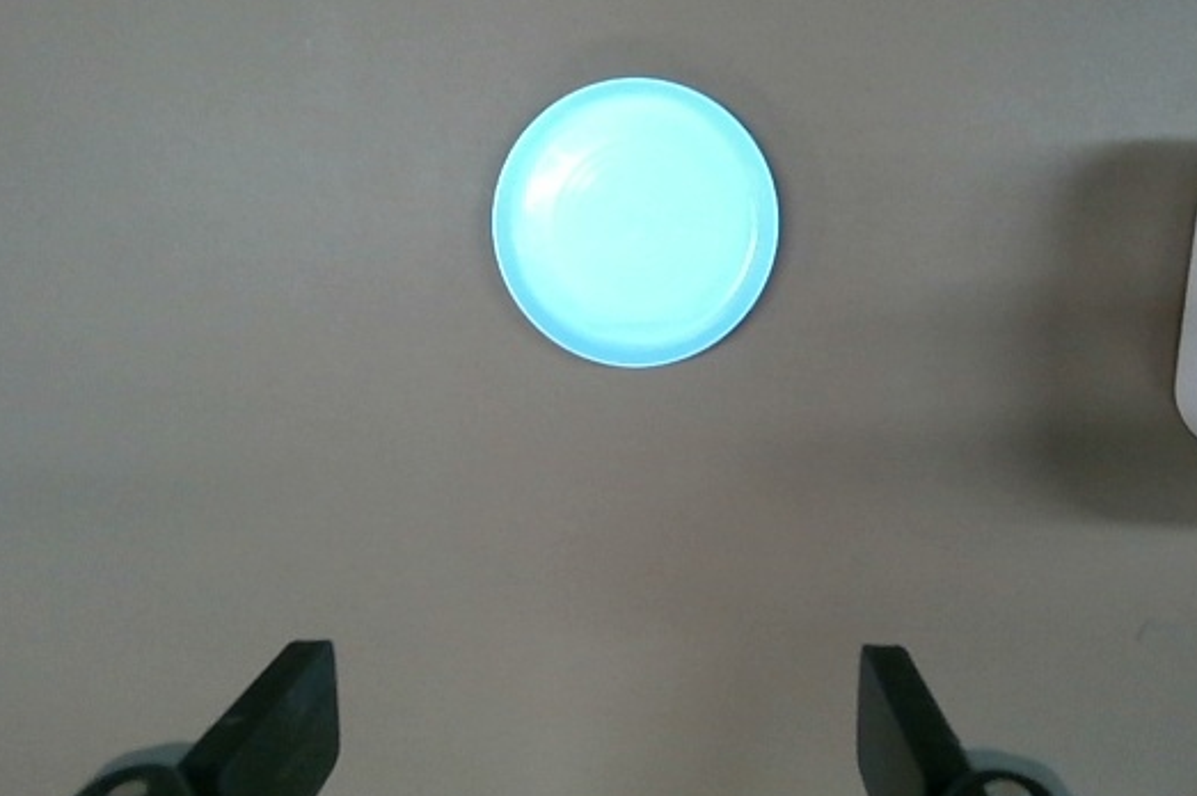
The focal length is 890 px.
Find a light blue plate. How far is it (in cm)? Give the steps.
Location: (637, 200)
Edges: (635, 78), (635, 367)
Size in the image = 367 - 78 = 289 px
Actual size ≈ 18.5 cm
Distance = focal length × actual size / size in the image = 890 × 18.5 / 289 = 57.0 cm
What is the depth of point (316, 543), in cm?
63.3
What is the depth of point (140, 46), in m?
0.585
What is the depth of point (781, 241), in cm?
58.8
